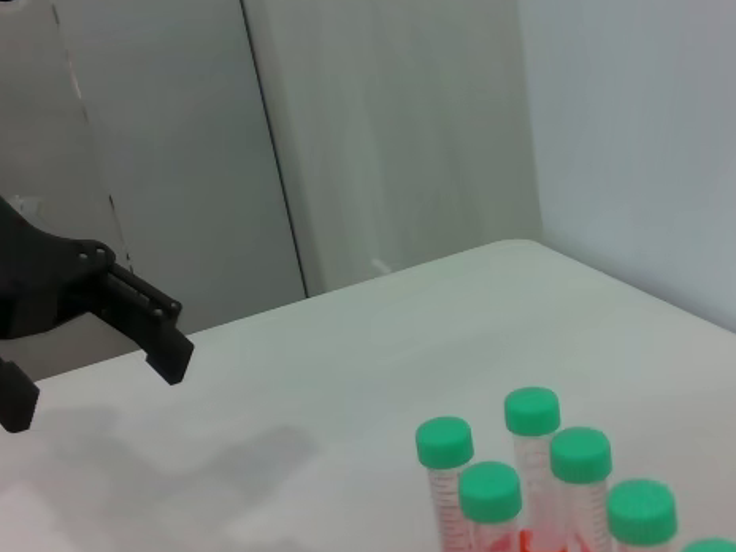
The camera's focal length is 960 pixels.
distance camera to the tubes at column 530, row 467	40.3 centimeters
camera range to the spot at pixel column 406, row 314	82.5 centimeters
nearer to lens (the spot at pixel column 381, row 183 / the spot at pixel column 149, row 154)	the spot at pixel column 381, row 183
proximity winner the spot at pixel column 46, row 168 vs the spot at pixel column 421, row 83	the spot at pixel column 421, row 83
